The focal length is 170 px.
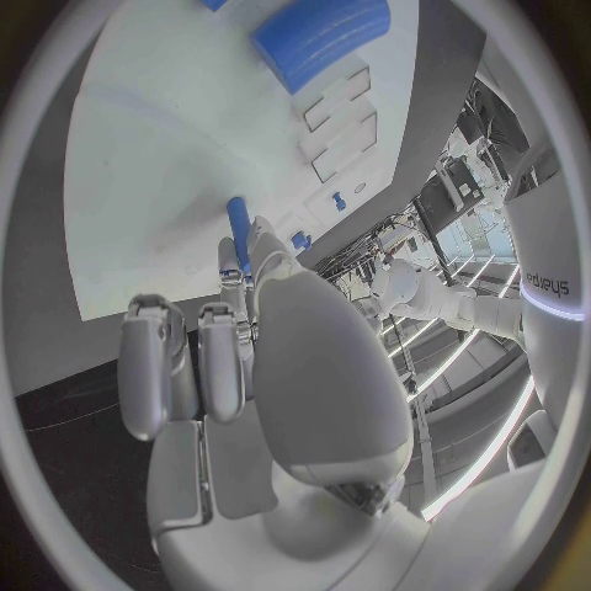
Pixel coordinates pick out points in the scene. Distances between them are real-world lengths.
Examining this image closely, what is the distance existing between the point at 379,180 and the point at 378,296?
0.639 ft

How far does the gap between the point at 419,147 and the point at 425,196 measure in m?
1.244

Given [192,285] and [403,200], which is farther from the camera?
[403,200]

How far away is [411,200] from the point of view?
51.7cm

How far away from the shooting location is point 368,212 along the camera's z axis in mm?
395

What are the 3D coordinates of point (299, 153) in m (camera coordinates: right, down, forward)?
(0.008, -0.102, 0.130)

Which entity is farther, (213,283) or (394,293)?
(394,293)

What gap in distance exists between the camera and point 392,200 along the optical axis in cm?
39.8

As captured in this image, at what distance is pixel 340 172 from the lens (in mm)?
174

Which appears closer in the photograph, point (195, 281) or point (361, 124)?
point (361, 124)

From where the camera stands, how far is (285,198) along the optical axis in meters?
0.179

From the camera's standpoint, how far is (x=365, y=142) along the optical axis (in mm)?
120

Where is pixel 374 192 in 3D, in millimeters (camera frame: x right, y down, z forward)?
(171, -165, 287)

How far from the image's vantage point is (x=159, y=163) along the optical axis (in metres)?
0.072

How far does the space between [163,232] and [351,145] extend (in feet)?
0.594

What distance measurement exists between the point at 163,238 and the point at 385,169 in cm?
32.1

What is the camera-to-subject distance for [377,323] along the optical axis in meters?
0.353
